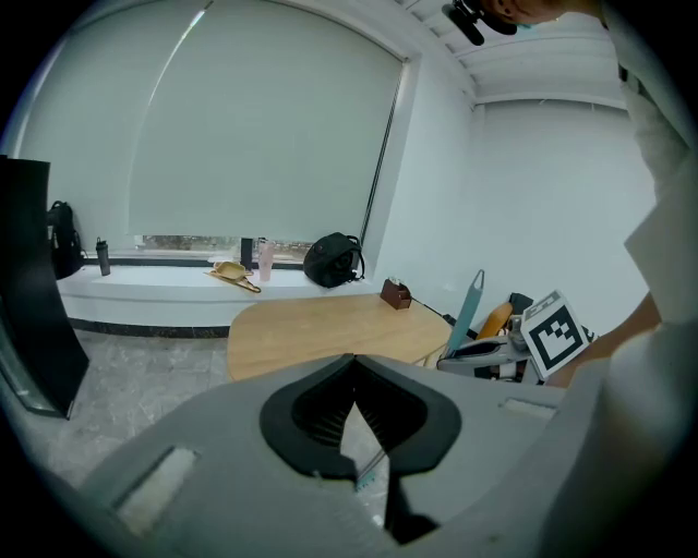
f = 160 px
[request] Determine the distance from the spot at (339, 276) to the spot at (302, 142). (Unit: cm)
[reply] 93.8 cm
[request] Roughly how far is the spot at (323, 181) from the spot at (397, 314) in the actual scene? (Unit: cm)
[reply] 99.7 cm
[request] Figure out whether the spot at (279, 316) or the spot at (397, 314) is nearer the camera.
[reply] the spot at (279, 316)
[request] The spot at (399, 216) to the spot at (279, 316), how far? (Unit: cm)
[reply] 109.9 cm
[request] Going by depth from the camera, is the spot at (442, 159) the nearer one relative to the spot at (302, 142)? Return a boolean.
[reply] false
[request] depth from camera for the spot at (339, 276)
(Unit: cm)
[reply] 111.2 cm
[request] Let me know whether the spot at (399, 216) is farther from the camera than 70 cm. Return a boolean.
[reply] true
[request] How far away does the spot at (323, 181) sit from the point where this was shot? (Unit: cm)
[reply] 105.7 cm
